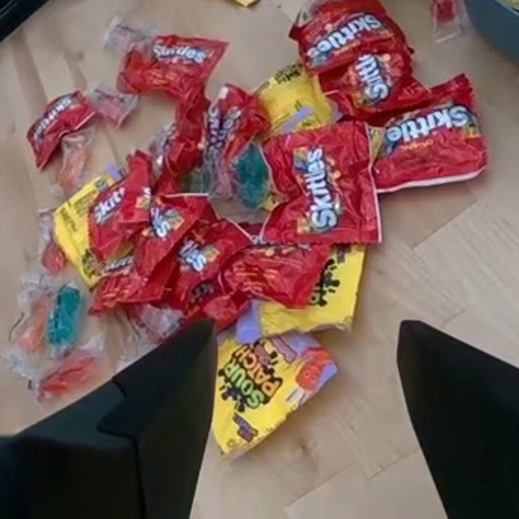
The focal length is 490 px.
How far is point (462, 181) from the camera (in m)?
0.290
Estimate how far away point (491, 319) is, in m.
0.254
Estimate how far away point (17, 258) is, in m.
0.433
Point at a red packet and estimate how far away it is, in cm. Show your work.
Pixel: (435, 148)
Edges: (382, 146), (477, 124)
Size in pixels = √((477 − 382)² + (146 − 124)²) = 98 px
True size ≈ 5.7 cm
Distance = focal length × true size ÷ size in pixels = 490 × 5.7 ÷ 98 = 28.5 cm
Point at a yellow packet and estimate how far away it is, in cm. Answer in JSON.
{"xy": [278, 370], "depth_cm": 27.6}
